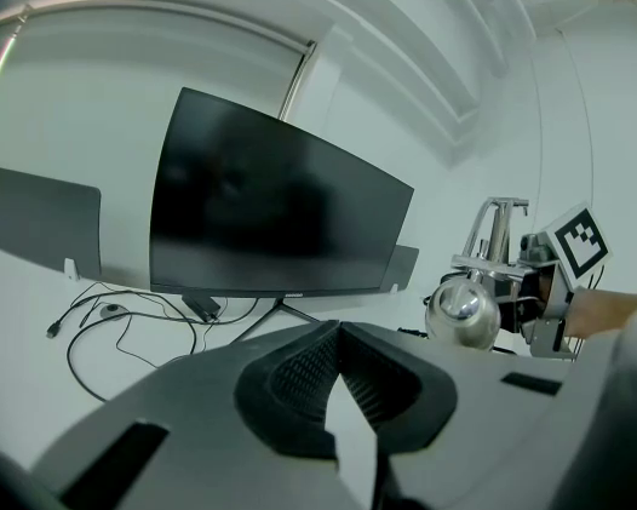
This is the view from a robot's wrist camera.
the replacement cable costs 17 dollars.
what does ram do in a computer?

it temporarily holds the data and programs the computer is using so they can be reached quickly.

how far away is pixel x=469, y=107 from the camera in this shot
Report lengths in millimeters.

700 mm

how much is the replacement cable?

it costs 17 dollars.

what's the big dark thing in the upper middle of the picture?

it's a wide computer monitor with its screen dark.

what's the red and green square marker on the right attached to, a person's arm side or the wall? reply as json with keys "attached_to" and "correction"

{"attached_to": "a device by the person's arm", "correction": "the square marker is black and white, not red and green"}

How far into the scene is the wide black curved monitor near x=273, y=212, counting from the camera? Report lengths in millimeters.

335 mm

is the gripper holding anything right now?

it's hard to tell, since there's a pale sliver between the jaws that could be an object or just the surface showing through.

